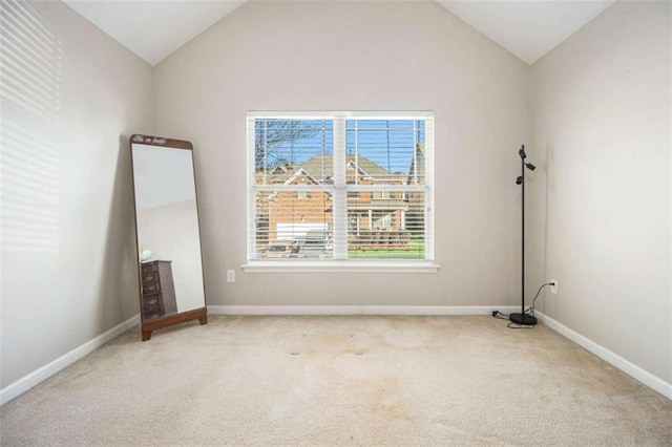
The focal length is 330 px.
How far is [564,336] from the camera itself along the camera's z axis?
260 cm

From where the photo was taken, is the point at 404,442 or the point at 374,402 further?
the point at 374,402

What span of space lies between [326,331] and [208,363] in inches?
36.9

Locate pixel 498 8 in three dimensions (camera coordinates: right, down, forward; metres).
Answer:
(1.30, -1.72, 2.68)

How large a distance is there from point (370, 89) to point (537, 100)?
4.85 ft

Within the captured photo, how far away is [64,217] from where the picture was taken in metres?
2.16

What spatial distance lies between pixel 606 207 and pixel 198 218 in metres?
3.20

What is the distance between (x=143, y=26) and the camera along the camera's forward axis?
104 inches

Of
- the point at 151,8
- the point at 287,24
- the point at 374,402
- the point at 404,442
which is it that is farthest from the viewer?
the point at 287,24

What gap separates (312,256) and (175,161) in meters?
1.48

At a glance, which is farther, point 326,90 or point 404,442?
point 326,90

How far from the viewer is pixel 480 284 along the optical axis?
10.3 feet

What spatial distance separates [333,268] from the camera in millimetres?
3154

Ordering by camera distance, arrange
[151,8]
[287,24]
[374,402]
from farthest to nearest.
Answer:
[287,24] → [151,8] → [374,402]

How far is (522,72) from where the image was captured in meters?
3.07

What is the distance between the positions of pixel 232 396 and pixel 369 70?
280 centimetres

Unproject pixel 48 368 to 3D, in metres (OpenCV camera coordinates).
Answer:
(-1.72, 0.87, 2.01)

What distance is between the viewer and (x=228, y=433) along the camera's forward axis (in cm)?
147

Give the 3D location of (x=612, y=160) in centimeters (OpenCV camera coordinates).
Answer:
(180, -41, 218)

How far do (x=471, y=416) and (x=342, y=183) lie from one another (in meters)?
2.15

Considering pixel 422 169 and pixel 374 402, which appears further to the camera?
pixel 422 169

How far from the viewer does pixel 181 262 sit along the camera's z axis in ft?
9.32

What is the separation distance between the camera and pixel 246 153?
3.14 meters
